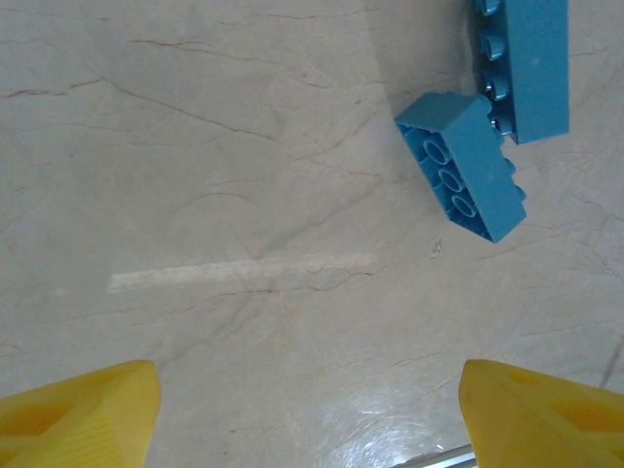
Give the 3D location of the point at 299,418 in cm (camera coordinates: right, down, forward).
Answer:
(-0.4, 10.1, 21.1)

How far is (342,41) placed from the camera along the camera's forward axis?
14.3 centimetres

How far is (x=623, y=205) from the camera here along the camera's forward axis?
0.239 meters

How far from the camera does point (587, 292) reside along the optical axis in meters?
0.263

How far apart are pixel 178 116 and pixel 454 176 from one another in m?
0.109

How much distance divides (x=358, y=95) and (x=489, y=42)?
0.052m

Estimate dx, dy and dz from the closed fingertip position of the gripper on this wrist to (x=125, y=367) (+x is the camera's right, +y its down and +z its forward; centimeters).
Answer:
(-4.1, -0.6, -0.9)

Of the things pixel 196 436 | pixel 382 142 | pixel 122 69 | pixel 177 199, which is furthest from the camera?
pixel 196 436

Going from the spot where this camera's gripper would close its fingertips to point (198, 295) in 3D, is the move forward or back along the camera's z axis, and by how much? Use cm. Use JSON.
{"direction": "forward", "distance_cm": 6.9}

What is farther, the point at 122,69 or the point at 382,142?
the point at 382,142

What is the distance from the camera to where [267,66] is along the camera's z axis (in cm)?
13.7

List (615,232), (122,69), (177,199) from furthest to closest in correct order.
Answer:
(615,232), (177,199), (122,69)

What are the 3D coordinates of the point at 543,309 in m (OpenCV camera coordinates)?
(0.157, 0.049, 0.252)

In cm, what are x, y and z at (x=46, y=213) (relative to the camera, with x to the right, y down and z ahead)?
(-8.9, -0.8, 13.0)

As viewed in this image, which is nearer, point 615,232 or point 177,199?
point 177,199

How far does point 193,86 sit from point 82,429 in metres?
0.108

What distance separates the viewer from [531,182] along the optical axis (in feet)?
0.671

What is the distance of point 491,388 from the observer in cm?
7.8

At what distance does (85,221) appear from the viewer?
13.6 cm

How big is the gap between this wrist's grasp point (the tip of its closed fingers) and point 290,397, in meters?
0.121

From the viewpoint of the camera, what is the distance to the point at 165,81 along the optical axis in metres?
0.128

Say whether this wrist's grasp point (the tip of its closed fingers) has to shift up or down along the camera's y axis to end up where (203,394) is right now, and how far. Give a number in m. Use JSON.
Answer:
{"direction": "down", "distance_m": 0.041}

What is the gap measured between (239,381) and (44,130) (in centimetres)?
13.4

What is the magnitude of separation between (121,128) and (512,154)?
0.586 ft

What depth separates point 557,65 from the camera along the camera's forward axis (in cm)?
14.6

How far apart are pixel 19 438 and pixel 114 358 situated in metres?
0.109

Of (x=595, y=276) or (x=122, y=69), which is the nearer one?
(x=122, y=69)
